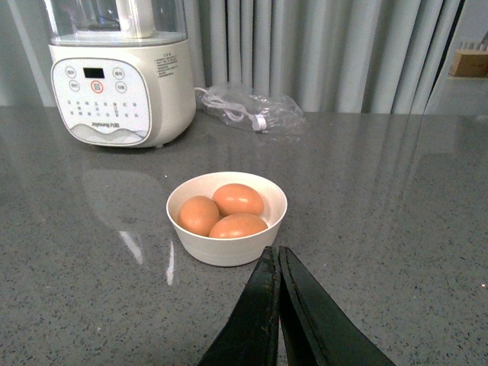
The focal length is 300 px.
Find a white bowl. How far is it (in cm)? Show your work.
Position in the image: (239, 251)
Opposite edges: (170, 219), (281, 219)
Size in pixels = 281 - 170 = 111 px
Real size ≈ 10.9 cm
Distance from the camera = focal length * real size / size in pixels = 300 * 10.9 / 111 = 29.5 cm
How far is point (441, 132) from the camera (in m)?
0.611
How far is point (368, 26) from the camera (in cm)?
61.9
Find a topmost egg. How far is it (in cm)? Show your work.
Position in the image: (234, 197)
Opposite edges: (213, 199), (262, 199)
Size in pixels = 262 - 213 = 49 px
Real size ≈ 5.3 cm
Distance from the camera = focal length * real size / size in pixels = 300 * 5.3 / 49 = 32.4 cm
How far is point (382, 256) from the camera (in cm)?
30.1
